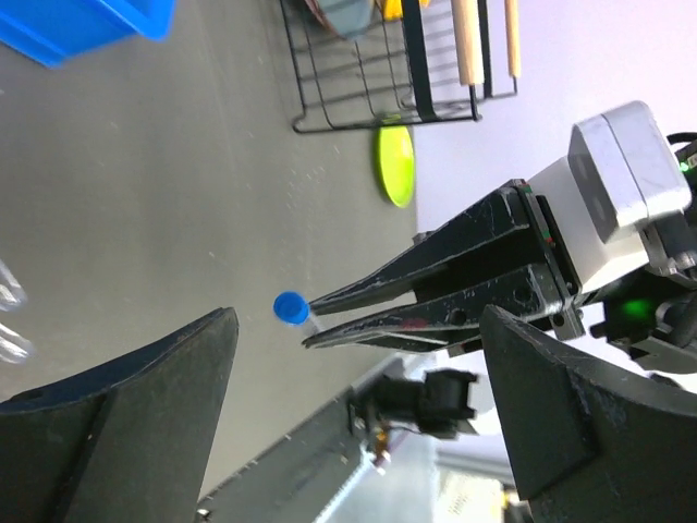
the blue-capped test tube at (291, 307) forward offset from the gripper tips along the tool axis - 0.6 in
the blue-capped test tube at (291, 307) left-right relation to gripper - Left
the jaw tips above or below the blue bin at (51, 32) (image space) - Below
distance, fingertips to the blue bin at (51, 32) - 8.3 in
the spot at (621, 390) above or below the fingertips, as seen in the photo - Below
